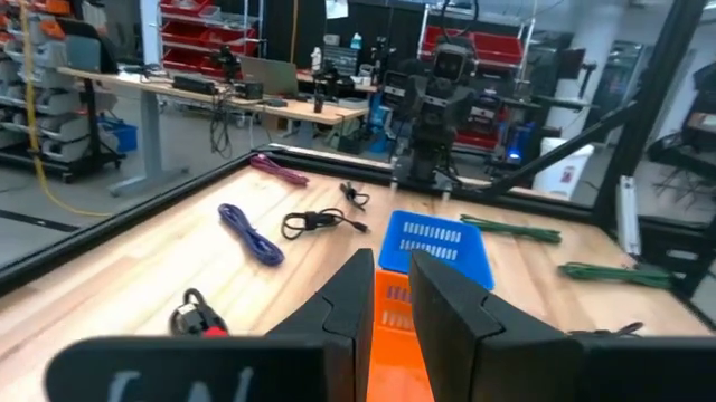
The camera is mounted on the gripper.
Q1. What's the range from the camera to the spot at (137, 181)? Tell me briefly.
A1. Roughly 265.0 centimeters.

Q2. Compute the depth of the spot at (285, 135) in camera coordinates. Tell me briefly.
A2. Around 320.0 centimeters.

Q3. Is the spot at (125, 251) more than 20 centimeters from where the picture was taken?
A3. yep

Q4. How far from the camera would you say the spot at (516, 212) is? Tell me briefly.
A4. 72.2 centimeters or so.

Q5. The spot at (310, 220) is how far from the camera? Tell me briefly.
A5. Somewhere near 52.1 centimeters.

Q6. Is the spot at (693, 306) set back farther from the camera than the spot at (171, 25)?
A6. nope

